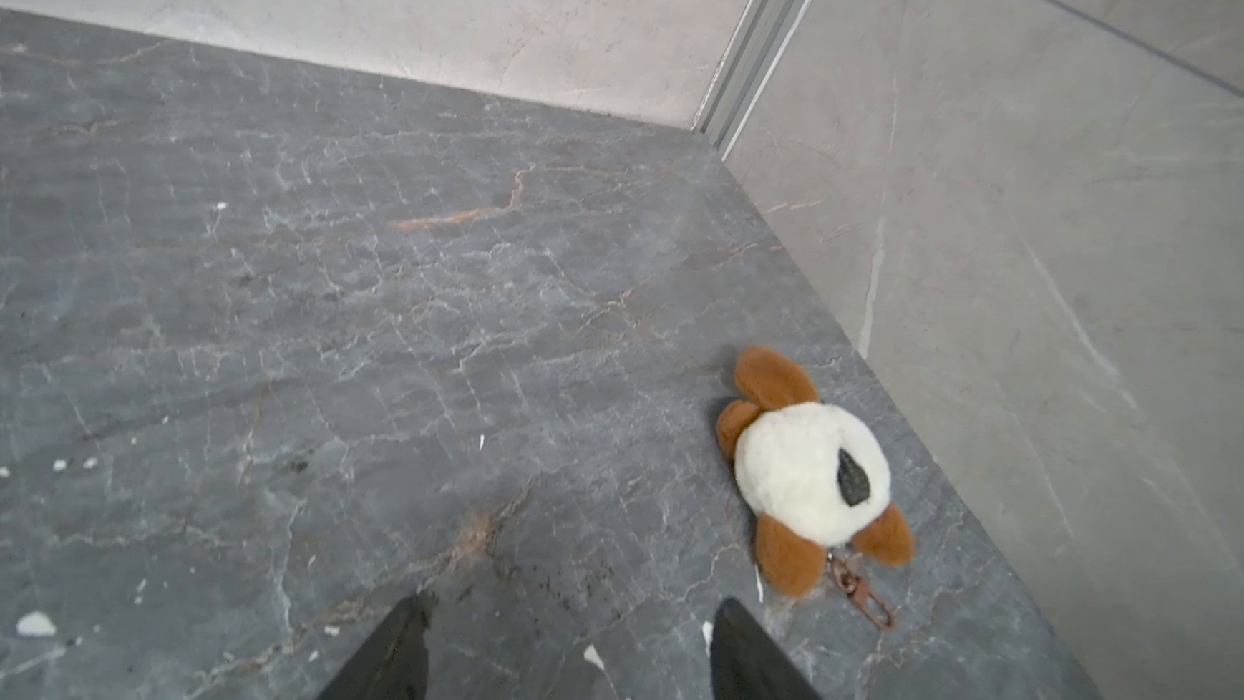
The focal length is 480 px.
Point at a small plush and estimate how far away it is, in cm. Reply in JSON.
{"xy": [813, 479], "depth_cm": 20.5}
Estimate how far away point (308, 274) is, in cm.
23.5
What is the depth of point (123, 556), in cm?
14.8
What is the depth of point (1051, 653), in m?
0.229
